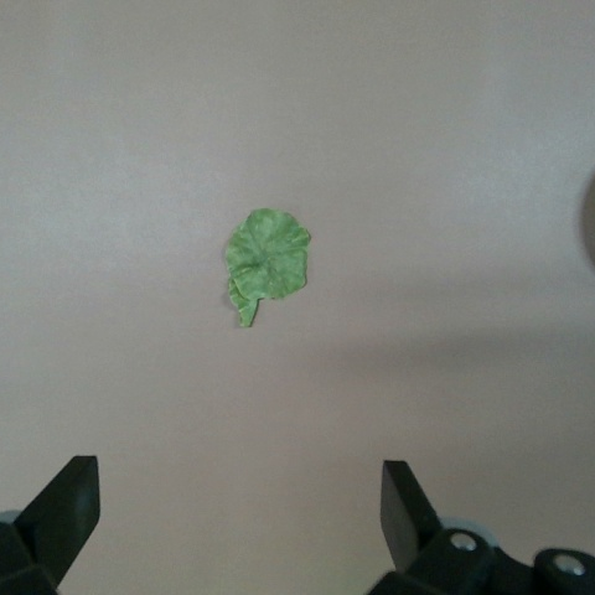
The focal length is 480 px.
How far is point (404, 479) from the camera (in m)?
0.135
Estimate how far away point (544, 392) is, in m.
0.621
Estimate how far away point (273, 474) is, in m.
0.644
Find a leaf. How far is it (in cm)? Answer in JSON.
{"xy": [269, 244], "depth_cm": 60.4}
